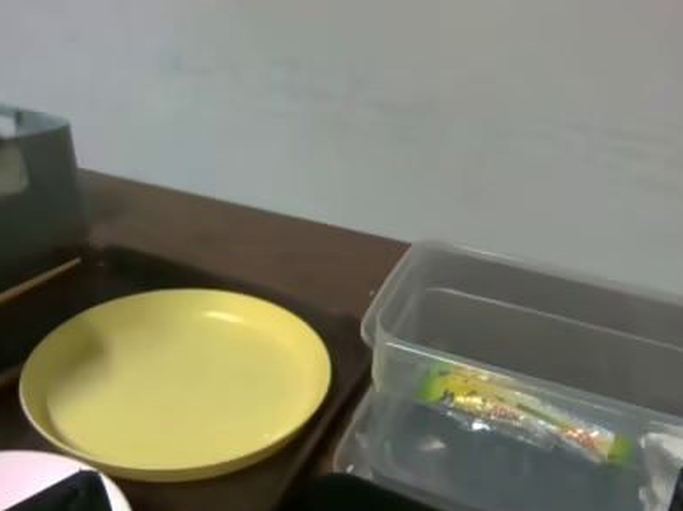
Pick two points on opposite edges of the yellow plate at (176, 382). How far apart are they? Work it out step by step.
Real span ≈ 18.1 cm
Edges: (20, 385), (328, 385)
Span in pixels = 328 − 20 = 308 px
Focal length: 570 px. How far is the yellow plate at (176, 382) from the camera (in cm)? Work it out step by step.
Distance = focal length × real span ÷ span in pixels = 570 × 18.1 ÷ 308 = 33.5 cm
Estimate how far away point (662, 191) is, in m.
0.541
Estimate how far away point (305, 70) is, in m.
0.581
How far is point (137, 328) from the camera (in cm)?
41.1
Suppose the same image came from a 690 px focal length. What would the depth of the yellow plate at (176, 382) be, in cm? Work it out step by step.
Distance = focal length × real span ÷ span in pixels = 690 × 18.1 ÷ 308 = 40.5 cm
